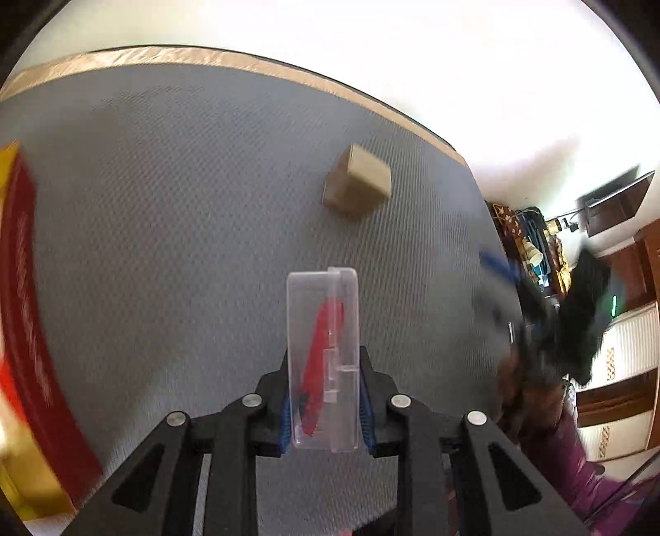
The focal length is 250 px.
- Of the point at [357, 68] and the point at [253, 238], which sits deeper in the scene?
= point at [357, 68]
- distance from camera to the point at [305, 213], in inches? Digits only.
= 8.3
- The point at [395, 483] — depth, in inches? Digits only.
= 7.0
- If I'm looking through this camera, how far away is the point at [309, 164], in inches? Digits only.
= 9.1
- What's the as-the-crow-flies distance from the point at [141, 403] to the point at [431, 196], in inches? Digits only.
= 16.0
- does the point at [431, 196] sit closer to the lens than the point at [141, 403] does
= no
